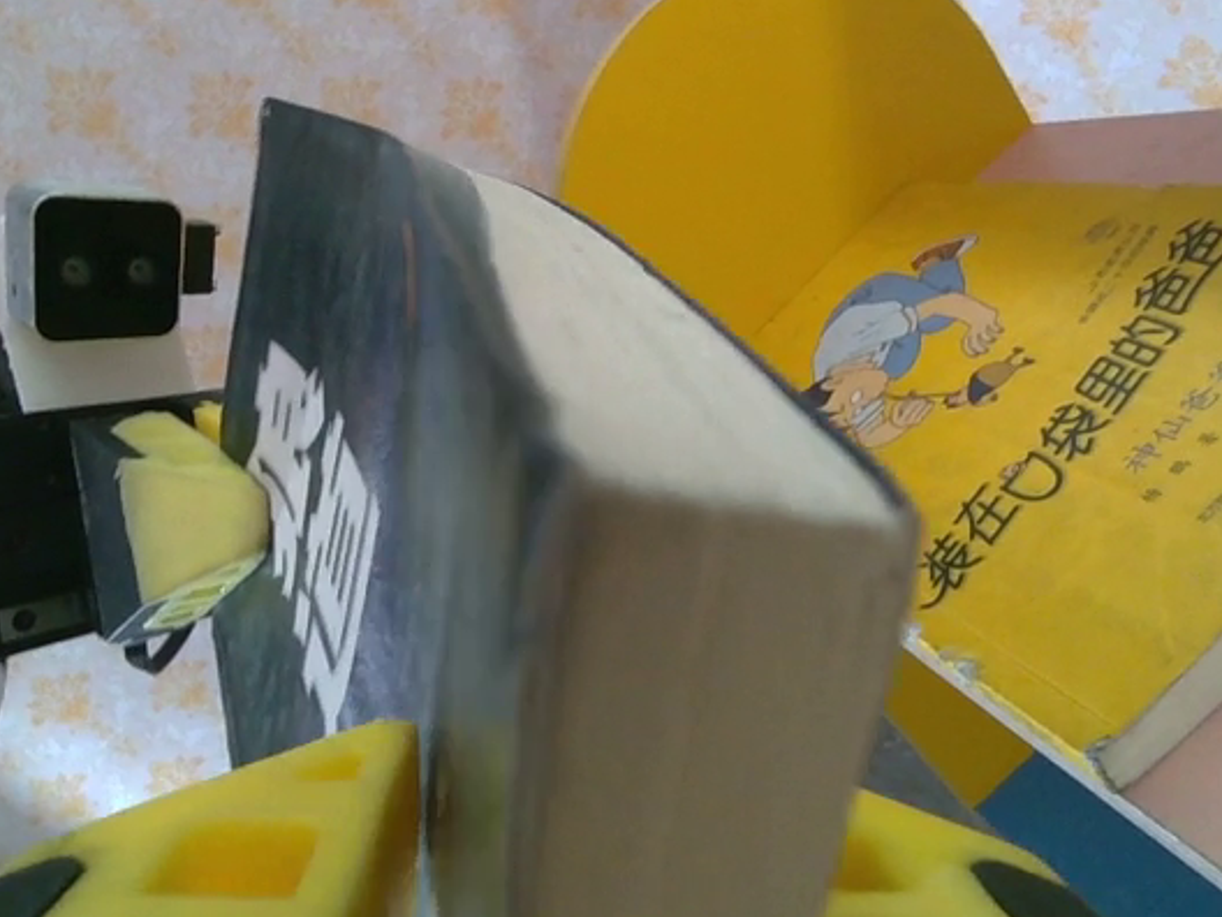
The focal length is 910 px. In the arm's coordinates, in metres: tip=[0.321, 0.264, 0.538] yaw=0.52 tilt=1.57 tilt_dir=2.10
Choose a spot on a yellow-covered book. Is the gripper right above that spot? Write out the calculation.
Yellow-covered book: at (1035, 348)
Spot straight below the gripper: (526, 761)
Offset right in the picture ≈ 0.098 m
Offset up in the picture ≈ 0.158 m
Picture right, in the arm's axes = (cos(yaw), sin(yaw)) = (cos(0.52), sin(0.52)) = (0.868, 0.497)
Picture up, in the arm's axes = (-sin(yaw), cos(yaw)) = (-0.497, 0.868)
Move = offset right × picture right + offset up × picture up = 0.098 × (0.868, 0.497) + 0.158 × (-0.497, 0.868) = (0.007, 0.186) m
Target = tip + move = (0.321, 0.264) + (0.007, 0.186) = (0.328, 0.450) m
Distance to move = √(0.007² + 0.186²) = 0.186 m
Lined up (within 0.02 m)? 0.186 ≥ 0.02, so no
